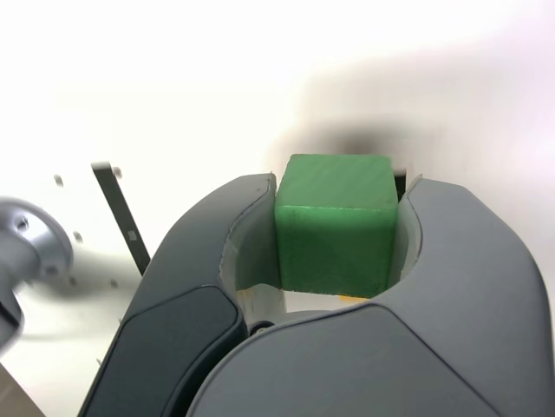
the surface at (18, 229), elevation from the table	1.8cm.
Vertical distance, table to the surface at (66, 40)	0.0cm.
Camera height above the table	28.1cm.
